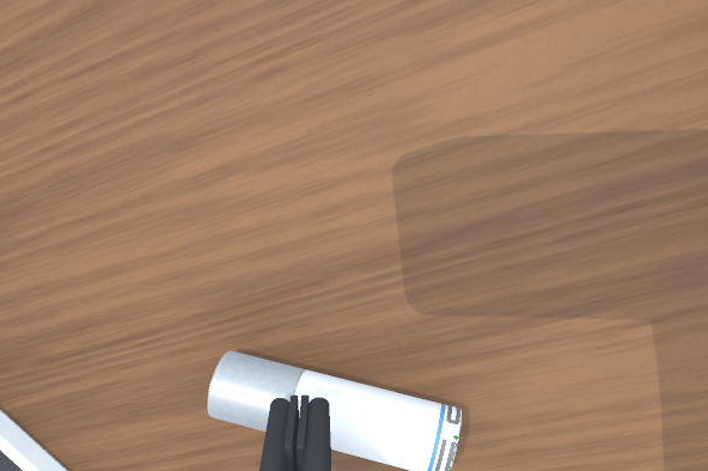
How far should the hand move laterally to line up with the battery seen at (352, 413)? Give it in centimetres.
1.0 centimeters right
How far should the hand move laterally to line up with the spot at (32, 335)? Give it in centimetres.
6.5 centimeters left
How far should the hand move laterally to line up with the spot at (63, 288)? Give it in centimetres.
5.5 centimeters left
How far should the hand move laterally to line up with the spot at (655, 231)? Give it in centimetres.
6.2 centimeters right
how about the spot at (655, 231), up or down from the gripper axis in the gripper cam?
up
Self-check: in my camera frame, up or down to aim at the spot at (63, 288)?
up
